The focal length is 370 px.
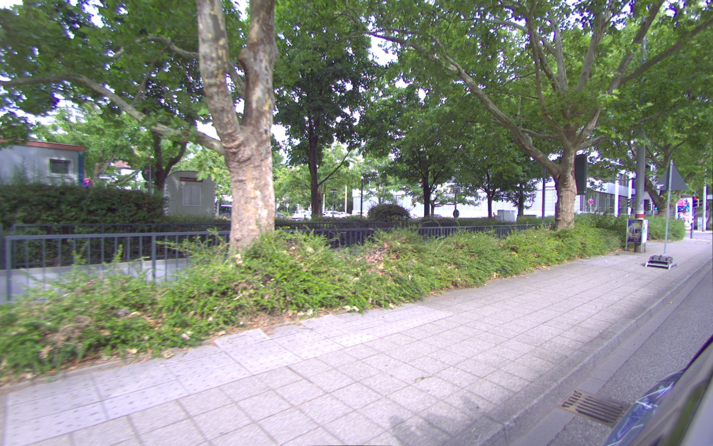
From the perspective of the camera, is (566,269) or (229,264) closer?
(229,264)

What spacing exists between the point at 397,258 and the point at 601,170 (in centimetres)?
3621

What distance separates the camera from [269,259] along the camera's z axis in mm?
4630

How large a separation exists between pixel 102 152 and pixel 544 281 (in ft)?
86.3

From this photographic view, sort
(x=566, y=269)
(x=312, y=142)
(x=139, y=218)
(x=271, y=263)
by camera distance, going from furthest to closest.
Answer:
(x=312, y=142)
(x=139, y=218)
(x=566, y=269)
(x=271, y=263)

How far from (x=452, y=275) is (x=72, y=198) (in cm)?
880

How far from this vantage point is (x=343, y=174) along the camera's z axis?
1156 inches

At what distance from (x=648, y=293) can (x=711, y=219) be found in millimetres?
56197

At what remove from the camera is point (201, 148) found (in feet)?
16.9

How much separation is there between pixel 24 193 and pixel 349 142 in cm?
1603

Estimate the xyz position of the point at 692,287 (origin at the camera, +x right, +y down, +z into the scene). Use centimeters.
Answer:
(739, 143, 800)

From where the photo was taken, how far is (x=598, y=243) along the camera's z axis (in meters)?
12.1

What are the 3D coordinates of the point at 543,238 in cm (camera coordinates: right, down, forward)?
(511, 50, 985)

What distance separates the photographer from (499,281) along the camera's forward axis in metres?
7.43

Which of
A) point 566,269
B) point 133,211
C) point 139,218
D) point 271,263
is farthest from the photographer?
point 133,211

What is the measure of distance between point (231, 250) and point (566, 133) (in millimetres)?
12748

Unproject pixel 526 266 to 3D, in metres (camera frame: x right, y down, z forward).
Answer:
(4.08, 1.07, 8.62)

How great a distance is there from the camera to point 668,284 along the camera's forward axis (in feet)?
25.2

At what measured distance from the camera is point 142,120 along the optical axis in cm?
489

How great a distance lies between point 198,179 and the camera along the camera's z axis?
498 cm

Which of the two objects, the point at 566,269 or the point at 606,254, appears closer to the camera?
the point at 566,269

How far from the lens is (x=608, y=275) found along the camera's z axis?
8474 mm

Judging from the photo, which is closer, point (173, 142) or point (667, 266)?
point (173, 142)
